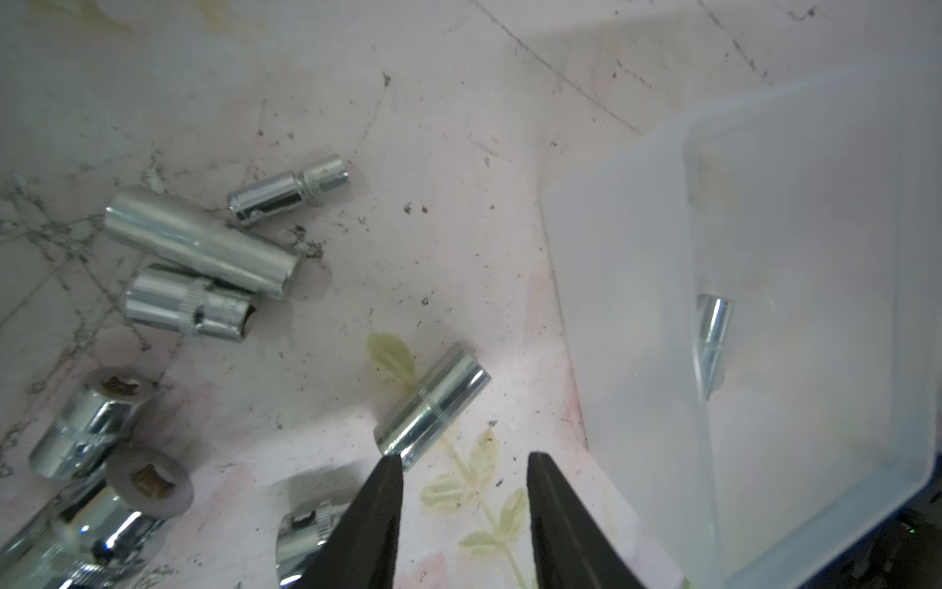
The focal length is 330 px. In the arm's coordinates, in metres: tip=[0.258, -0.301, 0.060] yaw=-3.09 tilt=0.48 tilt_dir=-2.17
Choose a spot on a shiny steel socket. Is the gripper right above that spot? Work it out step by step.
Shiny steel socket: at (456, 379)
Where the gripper would land: (439, 421)
Gap right in the picture ≈ 0.007 m
Gap up in the picture ≈ 0.015 m
Picture right, in the arm's axes = (cos(yaw), sin(yaw)) = (cos(-3.09), sin(-3.09)) = (-0.999, -0.052)
Picture up, in the arm's axes = (-sin(yaw), cos(yaw)) = (0.052, -0.999)
Move = gap right × picture right + gap up × picture up = 0.007 × (-0.999, -0.052) + 0.015 × (0.052, -0.999) = (-0.006, -0.015) m
Target = tip + move = (0.258, -0.301) + (-0.006, -0.015) = (0.252, -0.316) m
Length of the move = √((-0.006)² + (-0.015)²) = 0.016 m
Lined up (within 0.02 m)? 0.016 < 0.02, so yes
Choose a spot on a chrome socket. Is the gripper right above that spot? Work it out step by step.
Chrome socket: at (279, 193)
Where the gripper would land: (439, 421)
Gap right in the picture ≈ -0.051 m
Gap up in the picture ≈ 0.078 m
Picture right, in the arm's axes = (cos(yaw), sin(yaw)) = (cos(-3.09), sin(-3.09)) = (-0.999, -0.052)
Picture up, in the arm's axes = (-sin(yaw), cos(yaw)) = (0.052, -0.999)
Move = gap right × picture right + gap up × picture up = -0.051 × (-0.999, -0.052) + 0.078 × (0.052, -0.999) = (0.055, -0.075) m
Target = tip + move = (0.258, -0.301) + (0.055, -0.075) = (0.313, -0.376) m
Length of the move = √(0.055² + (-0.075)²) = 0.093 m
Lined up (within 0.02 m)? 0.093 ≥ 0.02, so no
